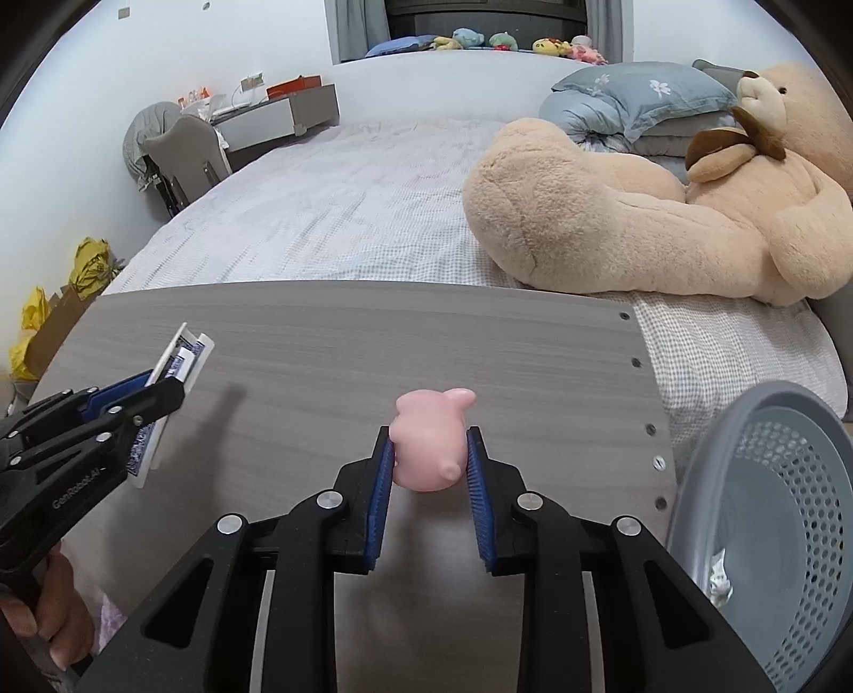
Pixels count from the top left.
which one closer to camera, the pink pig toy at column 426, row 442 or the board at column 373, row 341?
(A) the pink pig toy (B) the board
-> (A) the pink pig toy
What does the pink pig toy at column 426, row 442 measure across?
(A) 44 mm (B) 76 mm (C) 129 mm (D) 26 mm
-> (D) 26 mm
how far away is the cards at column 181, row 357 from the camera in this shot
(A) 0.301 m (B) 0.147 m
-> (B) 0.147 m
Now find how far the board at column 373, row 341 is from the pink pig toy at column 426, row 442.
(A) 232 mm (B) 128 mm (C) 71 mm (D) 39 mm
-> (B) 128 mm
